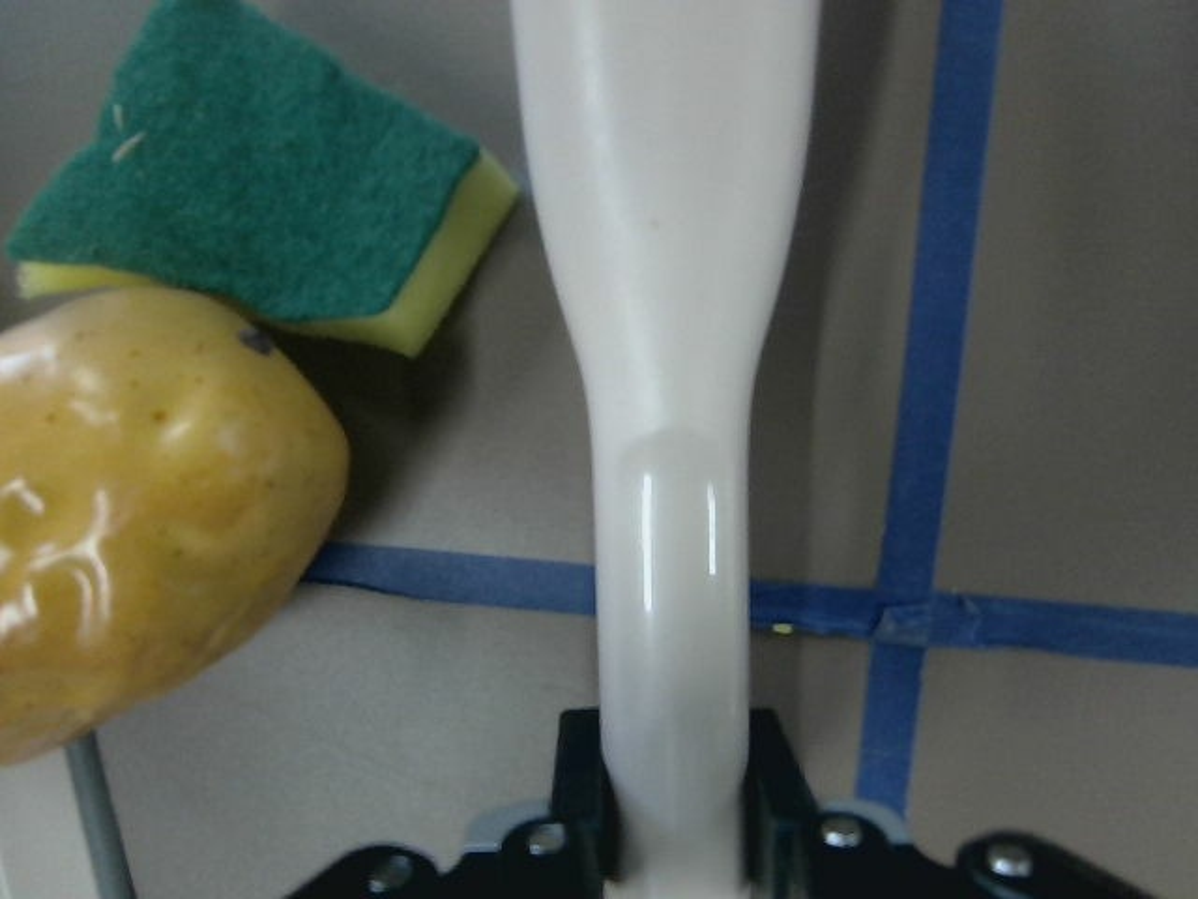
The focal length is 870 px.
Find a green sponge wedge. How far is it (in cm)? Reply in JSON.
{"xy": [244, 186], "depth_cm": 13.9}
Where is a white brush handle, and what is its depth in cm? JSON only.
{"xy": [669, 281], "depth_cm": 11.1}
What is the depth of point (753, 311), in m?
0.12
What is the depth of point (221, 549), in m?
0.13
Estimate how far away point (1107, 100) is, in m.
0.15
